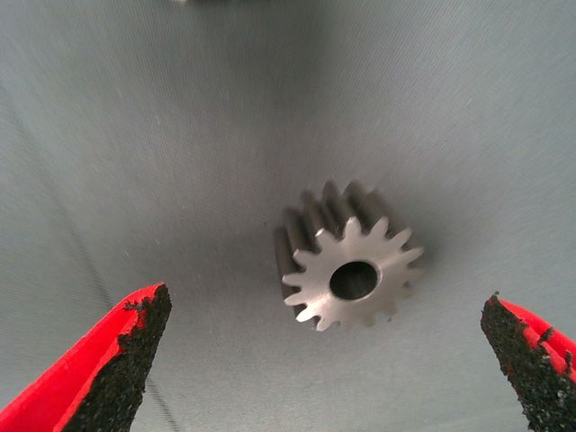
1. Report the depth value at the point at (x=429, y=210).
0.127 m.
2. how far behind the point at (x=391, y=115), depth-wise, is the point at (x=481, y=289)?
0.045 m.
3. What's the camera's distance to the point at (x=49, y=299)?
0.121 m.
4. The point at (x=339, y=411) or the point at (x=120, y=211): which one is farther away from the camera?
The point at (x=339, y=411).
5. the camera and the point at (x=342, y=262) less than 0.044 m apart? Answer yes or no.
No.
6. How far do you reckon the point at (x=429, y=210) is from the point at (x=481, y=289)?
0.054 m.
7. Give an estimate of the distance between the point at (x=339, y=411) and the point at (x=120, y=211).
0.149 m.
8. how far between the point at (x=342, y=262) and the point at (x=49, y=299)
0.102 m.
